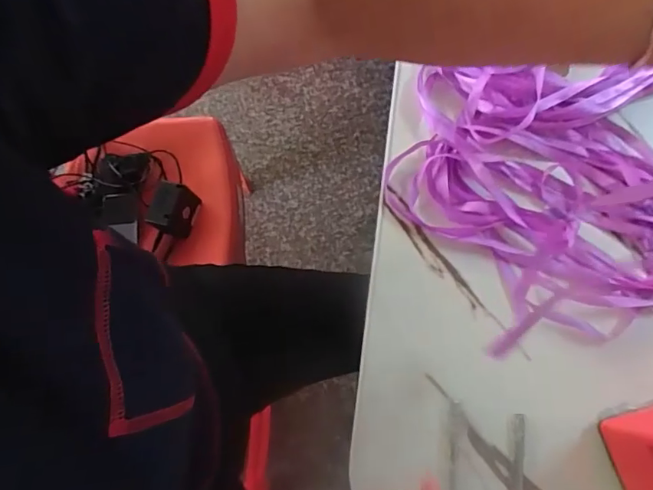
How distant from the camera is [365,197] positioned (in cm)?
123.3

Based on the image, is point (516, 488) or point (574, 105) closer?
point (516, 488)

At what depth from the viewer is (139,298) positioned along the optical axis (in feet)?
1.742

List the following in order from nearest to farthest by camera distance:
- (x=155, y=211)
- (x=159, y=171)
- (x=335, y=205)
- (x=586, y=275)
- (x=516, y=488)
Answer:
1. (x=516, y=488)
2. (x=586, y=275)
3. (x=155, y=211)
4. (x=159, y=171)
5. (x=335, y=205)

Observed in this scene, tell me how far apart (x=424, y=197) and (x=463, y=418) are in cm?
19.0

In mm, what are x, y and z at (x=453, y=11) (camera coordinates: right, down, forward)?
(61, -113, 236)

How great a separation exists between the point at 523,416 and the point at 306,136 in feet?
3.354

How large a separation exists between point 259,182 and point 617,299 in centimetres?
96.7

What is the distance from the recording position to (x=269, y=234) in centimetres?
120.9

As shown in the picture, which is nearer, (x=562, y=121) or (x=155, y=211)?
(x=562, y=121)

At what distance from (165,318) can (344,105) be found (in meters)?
0.947

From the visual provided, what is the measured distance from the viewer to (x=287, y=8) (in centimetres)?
23.8

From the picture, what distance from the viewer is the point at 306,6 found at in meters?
0.238

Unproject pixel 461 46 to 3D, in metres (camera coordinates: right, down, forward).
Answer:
(0.070, -0.104, 0.255)

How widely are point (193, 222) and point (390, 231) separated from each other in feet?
1.716

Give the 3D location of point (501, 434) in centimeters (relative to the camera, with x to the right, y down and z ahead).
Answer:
(13.9, 15.0, 38.7)

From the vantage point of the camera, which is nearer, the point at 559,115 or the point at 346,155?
the point at 559,115

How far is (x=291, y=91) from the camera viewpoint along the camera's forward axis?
1.342 meters

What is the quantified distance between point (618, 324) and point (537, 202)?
0.401ft

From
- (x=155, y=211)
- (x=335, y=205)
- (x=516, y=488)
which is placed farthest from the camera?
(x=335, y=205)

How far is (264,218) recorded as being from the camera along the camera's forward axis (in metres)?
1.218

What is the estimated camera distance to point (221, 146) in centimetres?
89.8

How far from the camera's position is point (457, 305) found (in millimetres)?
419
